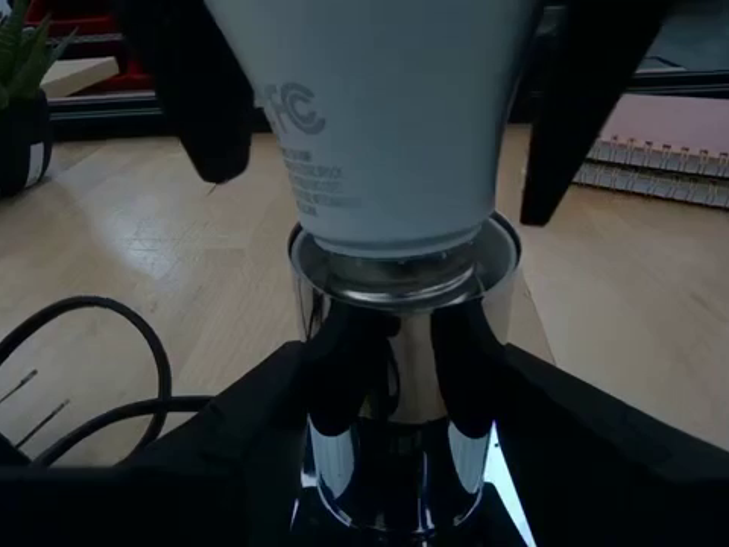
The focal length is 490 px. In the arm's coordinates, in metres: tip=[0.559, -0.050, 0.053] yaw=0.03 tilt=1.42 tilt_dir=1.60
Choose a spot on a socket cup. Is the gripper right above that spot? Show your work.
Socket cup: at (403, 357)
Where the gripper would land: (398, 484)
Error right in the picture ≈ -0.001 m
Error up in the picture ≈ -0.018 m (as if seen from straight overhead; perspective puts the point's pixel above the landing spot)
Picture right, in the arm's axes = (cos(yaw), sin(yaw)) = (cos(0.03), sin(0.03)) = (1.000, 0.030)
Picture up, in the arm's axes = (-sin(yaw), cos(yaw)) = (-0.030, 1.000)
Move = error right * picture right + error up * picture up = -0.001 * (1.000, 0.030) + (-0.018) * (-0.030, 1.000) = (0.000, -0.018) m
Goal = tip + move = (0.559, -0.050) + (0.000, -0.018) = (0.559, -0.068) m
Distance to move = sqrt(0.000^2 + (-0.018)^2) = 0.018 m
Lined up (within 0.02 m)? 0.018 < 0.02, so yes
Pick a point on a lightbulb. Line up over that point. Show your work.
Lightbulb: at (372, 128)
Where the gripper would land: (398, 484)
Error right in the picture ≈ -0.006 m
Error up in the picture ≈ -0.019 m (as if seen from straight overhead; perspective puts the point's pixel above the landing spot)
Picture right, in the arm's axes = (cos(yaw), sin(yaw)) = (cos(0.03), sin(0.03)) = (1.000, 0.030)
Picture up, in the arm's axes = (-sin(yaw), cos(yaw)) = (-0.030, 1.000)
Move = error right * picture right + error up * picture up = -0.006 * (1.000, 0.030) + (-0.019) * (-0.030, 1.000) = (-0.005, -0.019) m
Goal = tip + move = (0.559, -0.050) + (-0.005, -0.019) = (0.554, -0.069) m
Distance to move = sqrt((-0.005)^2 + (-0.019)^2) = 0.01965 m
Already lined up (within 0.02 m)? 0.01965 < 0.02, so yes
